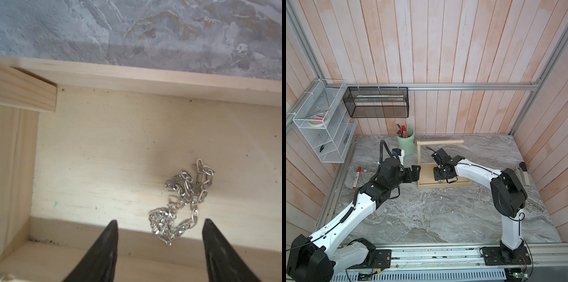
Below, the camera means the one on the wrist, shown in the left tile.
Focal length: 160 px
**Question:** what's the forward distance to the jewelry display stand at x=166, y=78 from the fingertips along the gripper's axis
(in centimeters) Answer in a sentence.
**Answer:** Looking down the gripper's axis, the fingertips are behind the jewelry display stand at x=166, y=78 by 4.8 cm.

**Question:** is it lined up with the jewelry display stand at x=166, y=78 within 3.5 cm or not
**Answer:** no

